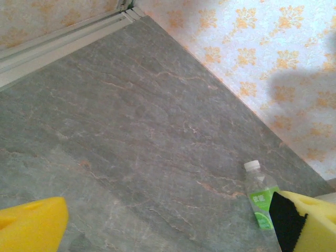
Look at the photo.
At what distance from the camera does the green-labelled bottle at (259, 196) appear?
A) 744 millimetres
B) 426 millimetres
B)
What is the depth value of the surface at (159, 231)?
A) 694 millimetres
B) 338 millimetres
B)
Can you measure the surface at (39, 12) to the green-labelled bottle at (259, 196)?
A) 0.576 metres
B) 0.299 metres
A)
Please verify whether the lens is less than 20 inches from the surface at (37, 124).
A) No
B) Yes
B)
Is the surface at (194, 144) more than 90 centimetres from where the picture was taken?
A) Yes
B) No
B)
